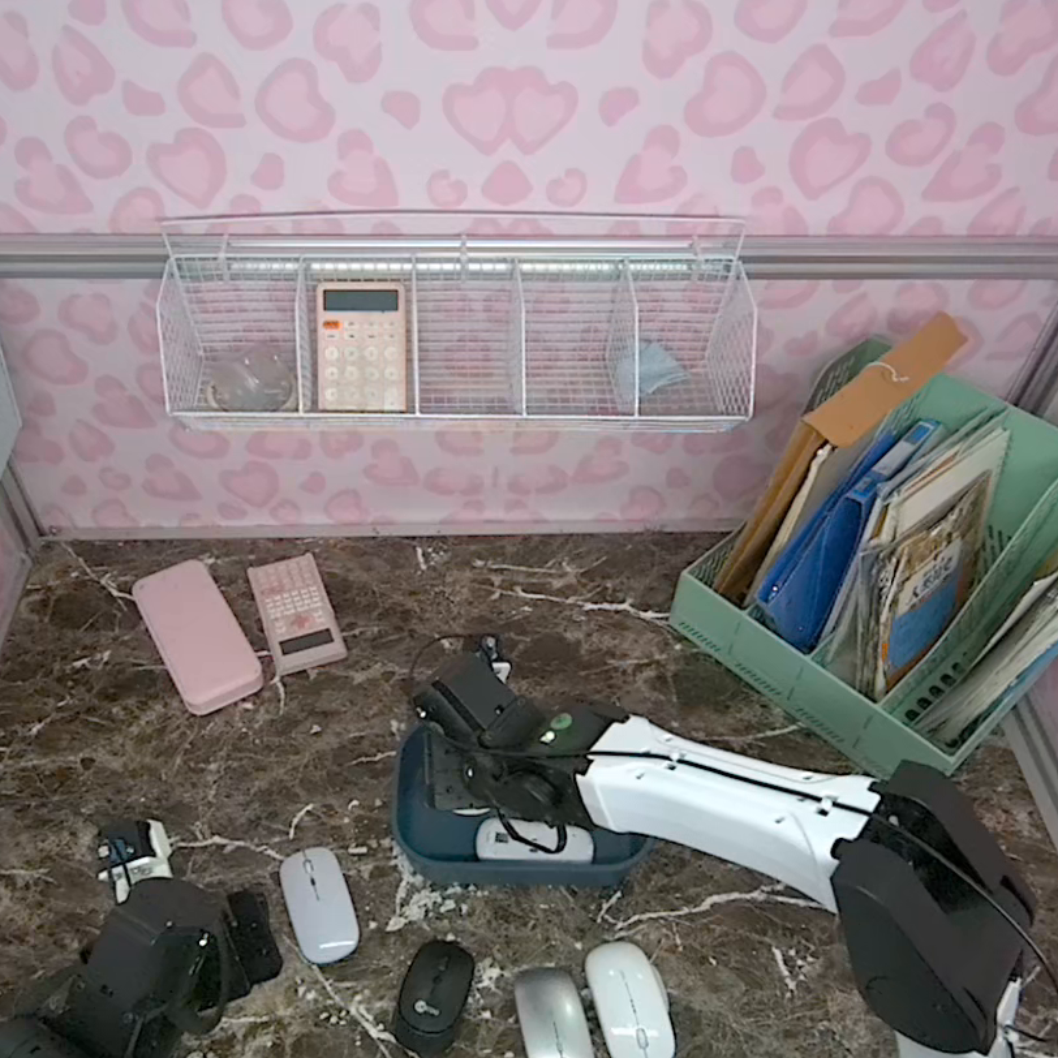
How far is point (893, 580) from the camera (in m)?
0.900
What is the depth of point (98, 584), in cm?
118.3
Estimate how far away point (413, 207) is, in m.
0.952
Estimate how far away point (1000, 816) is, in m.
0.971
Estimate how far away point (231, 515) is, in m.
1.257
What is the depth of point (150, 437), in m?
1.158
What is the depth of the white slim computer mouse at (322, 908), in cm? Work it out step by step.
Edges: (309, 849), (336, 967)
True span ≈ 11.0 cm
Span in pixels = √((336 - 309)² + (967 - 849)²) = 121 px
Focal length ≈ 970 px
Distance = focal length × true span / span in pixels = 970 × 11.0 / 121 = 88.2 cm
